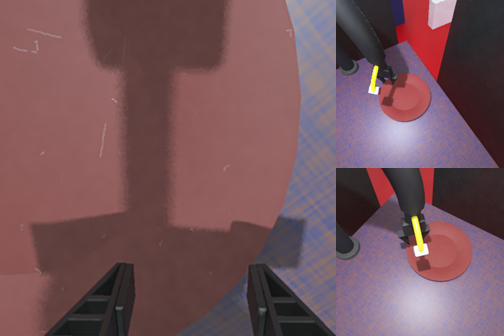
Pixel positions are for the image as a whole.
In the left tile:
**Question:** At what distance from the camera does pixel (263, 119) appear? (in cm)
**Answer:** 12.8 cm

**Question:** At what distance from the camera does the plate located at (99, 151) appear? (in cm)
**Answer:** 14.7 cm

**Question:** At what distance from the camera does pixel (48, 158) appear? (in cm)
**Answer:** 14.9 cm

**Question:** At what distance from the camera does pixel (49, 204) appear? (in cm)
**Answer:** 15.7 cm

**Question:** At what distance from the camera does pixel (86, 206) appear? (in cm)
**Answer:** 15.7 cm

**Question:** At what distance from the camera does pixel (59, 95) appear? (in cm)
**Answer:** 13.8 cm

